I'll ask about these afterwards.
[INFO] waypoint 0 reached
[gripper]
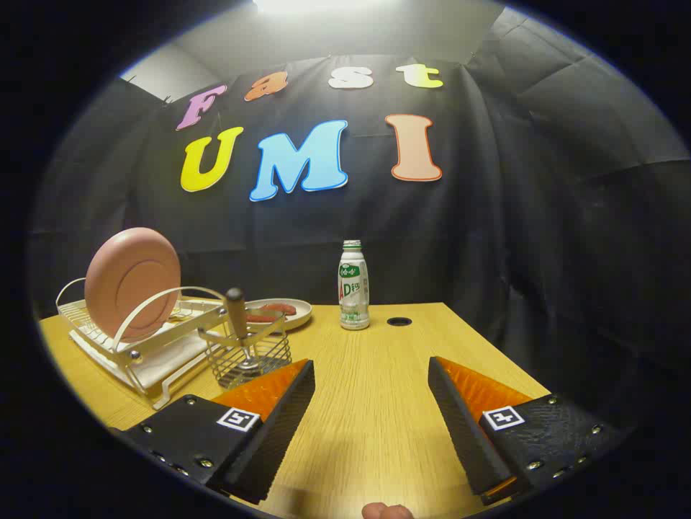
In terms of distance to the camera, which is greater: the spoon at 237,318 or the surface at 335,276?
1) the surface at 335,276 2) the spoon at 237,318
1
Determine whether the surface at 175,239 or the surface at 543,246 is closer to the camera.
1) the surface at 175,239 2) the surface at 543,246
2
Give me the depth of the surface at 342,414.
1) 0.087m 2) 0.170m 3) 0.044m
2
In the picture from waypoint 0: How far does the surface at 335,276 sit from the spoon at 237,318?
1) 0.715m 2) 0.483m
2
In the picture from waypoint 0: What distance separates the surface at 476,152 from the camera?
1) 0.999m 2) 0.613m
2
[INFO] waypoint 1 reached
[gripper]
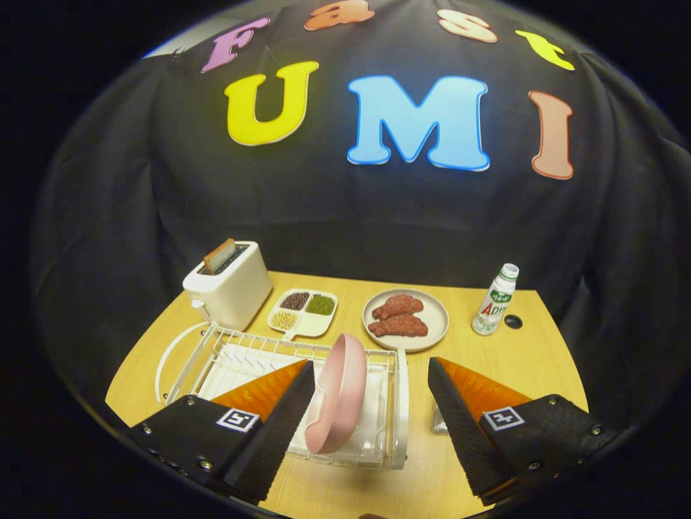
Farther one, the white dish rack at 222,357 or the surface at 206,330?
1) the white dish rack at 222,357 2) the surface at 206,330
2
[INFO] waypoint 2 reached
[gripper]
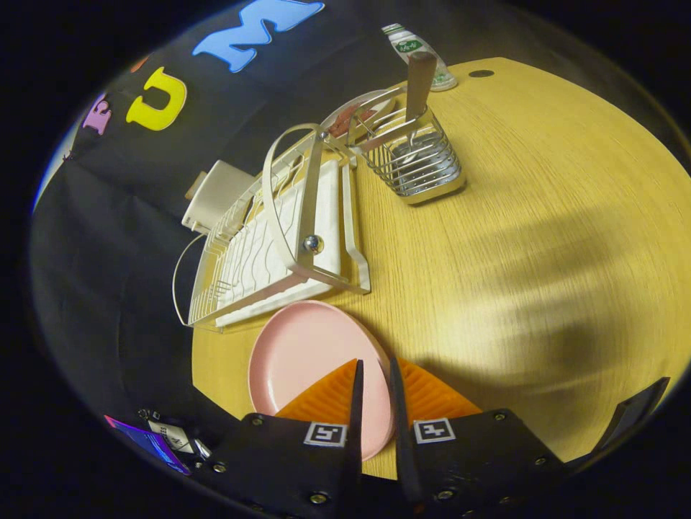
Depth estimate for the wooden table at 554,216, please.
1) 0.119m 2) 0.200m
1
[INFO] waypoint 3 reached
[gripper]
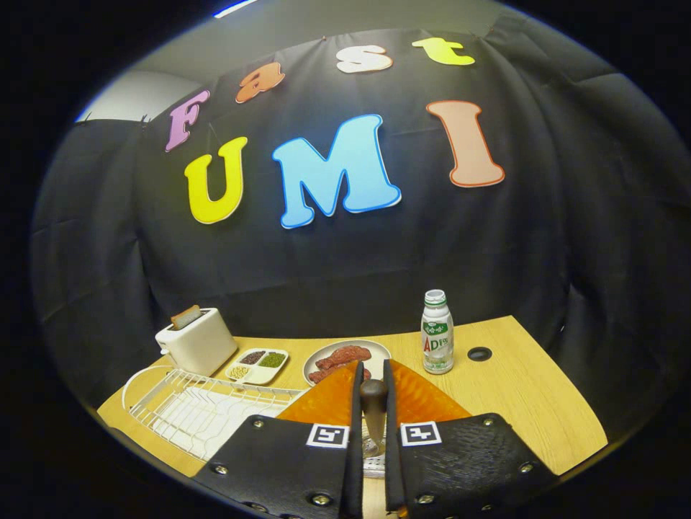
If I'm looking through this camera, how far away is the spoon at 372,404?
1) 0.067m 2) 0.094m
2
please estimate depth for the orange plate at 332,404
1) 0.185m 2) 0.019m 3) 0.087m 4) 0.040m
3
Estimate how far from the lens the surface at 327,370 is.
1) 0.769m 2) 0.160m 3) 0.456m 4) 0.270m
3
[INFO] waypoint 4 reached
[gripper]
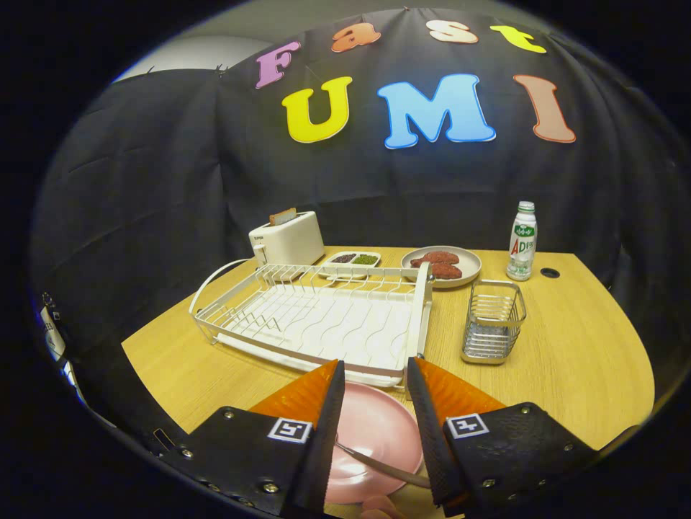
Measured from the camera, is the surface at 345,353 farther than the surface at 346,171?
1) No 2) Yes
1
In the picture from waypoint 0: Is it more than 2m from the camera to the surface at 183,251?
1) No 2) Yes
1
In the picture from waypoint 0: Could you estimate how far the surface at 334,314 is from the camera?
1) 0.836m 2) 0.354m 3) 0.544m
3
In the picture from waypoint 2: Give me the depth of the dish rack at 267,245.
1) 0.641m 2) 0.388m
2
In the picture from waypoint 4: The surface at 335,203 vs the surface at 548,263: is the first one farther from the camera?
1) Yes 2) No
1
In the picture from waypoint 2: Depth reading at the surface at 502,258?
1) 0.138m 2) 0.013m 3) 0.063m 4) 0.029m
1
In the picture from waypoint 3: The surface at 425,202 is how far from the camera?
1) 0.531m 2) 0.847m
1
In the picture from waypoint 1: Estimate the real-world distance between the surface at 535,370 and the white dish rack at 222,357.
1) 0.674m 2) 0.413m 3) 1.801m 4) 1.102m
1
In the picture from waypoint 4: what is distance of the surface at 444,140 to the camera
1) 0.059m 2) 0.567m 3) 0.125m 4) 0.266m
2
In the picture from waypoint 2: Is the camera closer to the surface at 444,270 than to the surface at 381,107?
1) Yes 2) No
1
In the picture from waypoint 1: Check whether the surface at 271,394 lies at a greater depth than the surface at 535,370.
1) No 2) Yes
1
